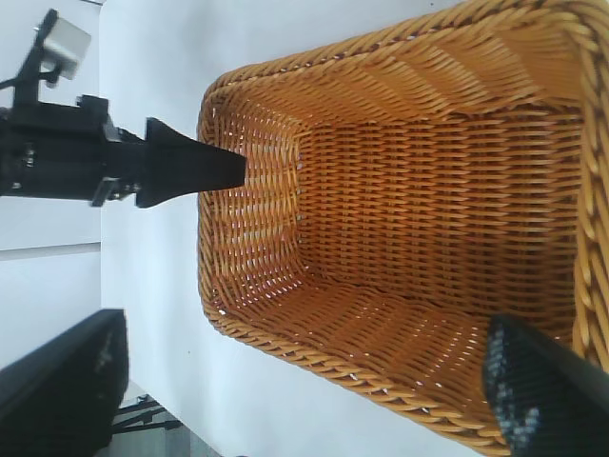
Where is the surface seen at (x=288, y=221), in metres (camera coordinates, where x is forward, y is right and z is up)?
(0.435, -0.009, -0.003)

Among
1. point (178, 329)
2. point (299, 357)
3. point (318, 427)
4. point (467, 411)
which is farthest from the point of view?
point (178, 329)

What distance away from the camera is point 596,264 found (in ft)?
0.527

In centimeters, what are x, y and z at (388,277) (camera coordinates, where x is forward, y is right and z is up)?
(36.4, 6.8, -4.5)

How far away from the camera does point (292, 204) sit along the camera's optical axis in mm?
436

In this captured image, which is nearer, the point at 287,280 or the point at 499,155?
the point at 499,155

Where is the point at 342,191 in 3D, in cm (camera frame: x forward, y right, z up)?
(39.8, 3.6, 2.1)

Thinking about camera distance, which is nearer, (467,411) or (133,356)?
(467,411)

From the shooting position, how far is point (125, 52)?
71.6cm

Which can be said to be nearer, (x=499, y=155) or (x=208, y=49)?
(x=499, y=155)

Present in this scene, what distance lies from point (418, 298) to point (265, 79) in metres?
0.188

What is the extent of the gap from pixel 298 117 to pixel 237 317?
170mm

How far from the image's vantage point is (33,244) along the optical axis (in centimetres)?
82.0

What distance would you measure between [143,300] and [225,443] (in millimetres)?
260

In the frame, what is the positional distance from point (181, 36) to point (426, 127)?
0.374 meters

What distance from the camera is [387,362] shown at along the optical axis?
0.926 ft

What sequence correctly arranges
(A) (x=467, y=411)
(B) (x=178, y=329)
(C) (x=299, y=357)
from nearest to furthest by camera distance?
(A) (x=467, y=411)
(C) (x=299, y=357)
(B) (x=178, y=329)

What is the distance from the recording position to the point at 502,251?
0.301 meters

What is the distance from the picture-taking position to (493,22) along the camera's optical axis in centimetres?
21.1

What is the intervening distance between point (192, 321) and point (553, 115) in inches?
18.80

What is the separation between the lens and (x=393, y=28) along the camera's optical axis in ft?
0.837

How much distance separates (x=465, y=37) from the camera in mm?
228

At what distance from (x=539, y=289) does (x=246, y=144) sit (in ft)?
0.806
